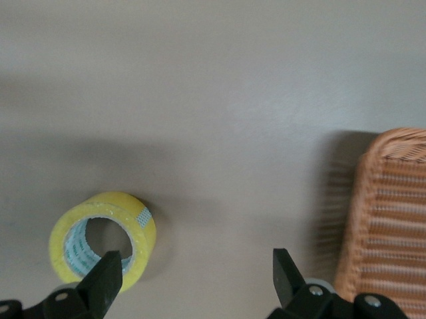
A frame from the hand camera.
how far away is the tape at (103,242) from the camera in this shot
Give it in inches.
I'd estimate 12.5 inches.
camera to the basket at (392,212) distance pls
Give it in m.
0.321 meters, roughly.
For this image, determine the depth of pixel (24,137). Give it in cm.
Its depth is about 30.2 centimeters.
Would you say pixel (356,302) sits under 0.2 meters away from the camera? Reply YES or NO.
YES
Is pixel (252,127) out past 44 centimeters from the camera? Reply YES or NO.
NO
